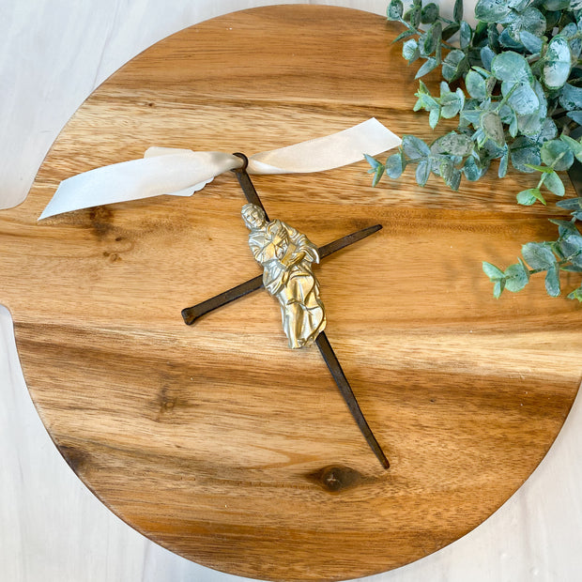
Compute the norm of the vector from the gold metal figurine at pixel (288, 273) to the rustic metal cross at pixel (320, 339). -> 3.5 cm.
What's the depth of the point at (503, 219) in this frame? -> 47.5 cm.
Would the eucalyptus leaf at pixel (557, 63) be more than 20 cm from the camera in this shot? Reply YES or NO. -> YES.
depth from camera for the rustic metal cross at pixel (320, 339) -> 44.4 cm.
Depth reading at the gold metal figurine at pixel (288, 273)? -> 44.4 cm.
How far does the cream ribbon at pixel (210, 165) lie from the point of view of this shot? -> 46.2 cm.
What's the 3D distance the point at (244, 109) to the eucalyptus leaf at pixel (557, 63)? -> 16.5 cm.
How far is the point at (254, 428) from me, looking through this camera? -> 43.9 cm.
